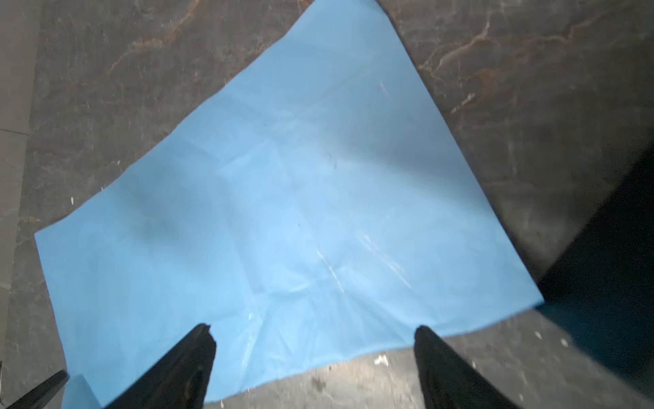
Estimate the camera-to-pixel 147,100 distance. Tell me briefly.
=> Along the camera's viewing axis, pixel 147,100 is 27.7 centimeters out.
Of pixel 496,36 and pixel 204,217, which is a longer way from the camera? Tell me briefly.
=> Ranking pixel 496,36 and pixel 204,217 by depth, the farther comes out as pixel 204,217.
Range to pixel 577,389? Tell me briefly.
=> The camera is separated from pixel 577,389 by 14.7 centimeters.
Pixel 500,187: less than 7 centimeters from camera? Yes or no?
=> no
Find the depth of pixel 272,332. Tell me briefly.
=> The z-distance from the camera to pixel 272,332 is 21.8 centimeters.
